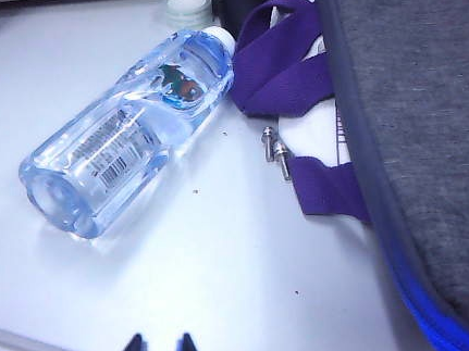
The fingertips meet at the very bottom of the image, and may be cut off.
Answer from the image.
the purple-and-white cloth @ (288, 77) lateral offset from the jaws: 5.5 centimeters right
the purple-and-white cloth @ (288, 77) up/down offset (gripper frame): 4.5 centimeters down
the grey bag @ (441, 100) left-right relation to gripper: right
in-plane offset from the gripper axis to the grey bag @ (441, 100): 11.5 centimeters right, 2.4 centimeters down
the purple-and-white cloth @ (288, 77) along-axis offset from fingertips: 22.1 centimeters
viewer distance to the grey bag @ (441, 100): 23.3 centimeters
